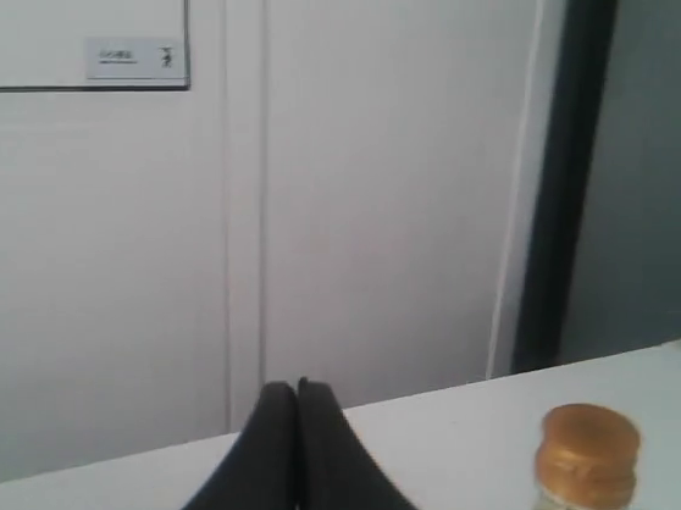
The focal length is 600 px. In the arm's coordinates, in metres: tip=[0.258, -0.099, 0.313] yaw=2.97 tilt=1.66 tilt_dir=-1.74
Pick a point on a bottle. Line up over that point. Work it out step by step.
Bottle: pixel (587, 454)
Spot straight below the gripper: below the image
Gap right in the image ≈ 0.126 m
Gap up in the image ≈ 0.120 m
Image right, in the arm's axes = (cos(yaw), sin(yaw)) = (cos(2.97), sin(2.97)) = (-0.985, 0.171)
Image up, in the arm's axes = (-sin(yaw), cos(yaw)) = (-0.171, -0.985)
Move = gap right × image right + gap up × image up = 0.126 × (-0.985, 0.171) + 0.120 × (-0.171, -0.985) = (-0.145, -0.097) m
Goal = tip + move = (0.258, -0.099) + (-0.145, -0.097) = (0.113, -0.196) m
Distance to move = √((-0.145)² + (-0.097)²) = 0.174 m
Lined up to begin with (within 0.02 m)? 0.174 ≥ 0.02, so no
